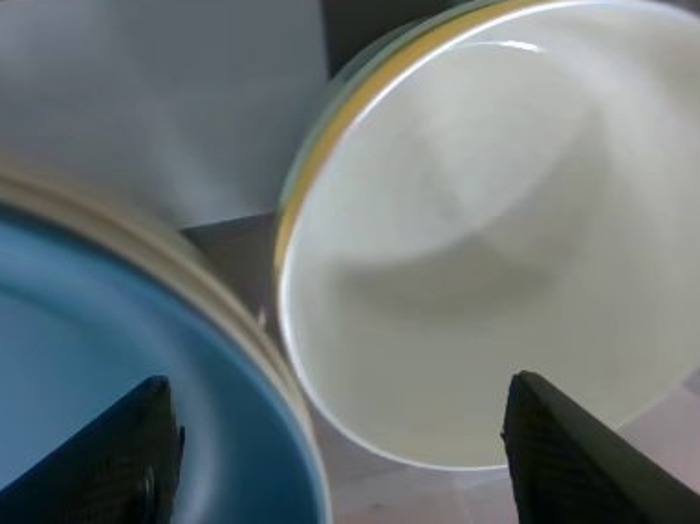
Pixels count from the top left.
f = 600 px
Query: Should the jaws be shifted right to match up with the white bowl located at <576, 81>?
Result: Yes
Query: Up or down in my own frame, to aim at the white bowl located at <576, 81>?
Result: Up
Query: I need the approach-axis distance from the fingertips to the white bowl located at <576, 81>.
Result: Approx. 0.089 m
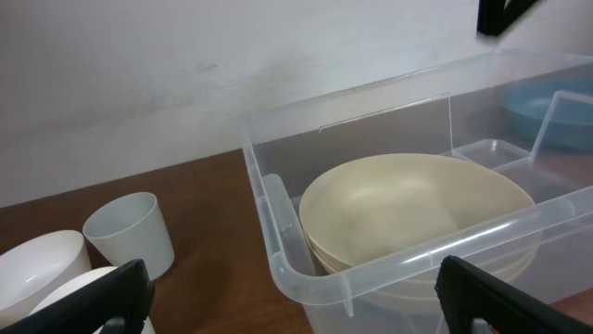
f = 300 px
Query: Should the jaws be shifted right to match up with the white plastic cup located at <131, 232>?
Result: No
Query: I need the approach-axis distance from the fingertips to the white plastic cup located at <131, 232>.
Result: Approx. 0.167 m
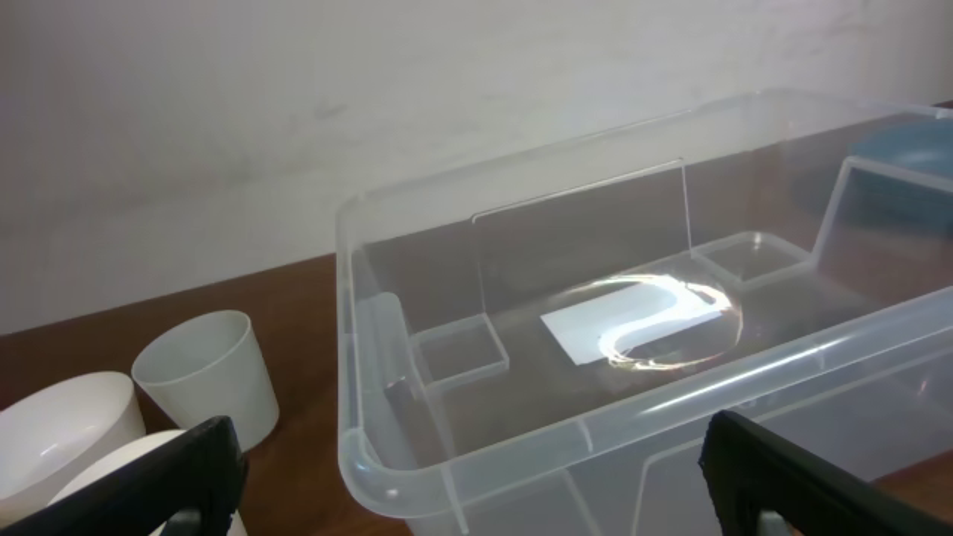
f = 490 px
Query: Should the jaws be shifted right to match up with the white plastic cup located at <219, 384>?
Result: No
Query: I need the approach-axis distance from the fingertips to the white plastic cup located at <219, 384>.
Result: Approx. 0.169 m
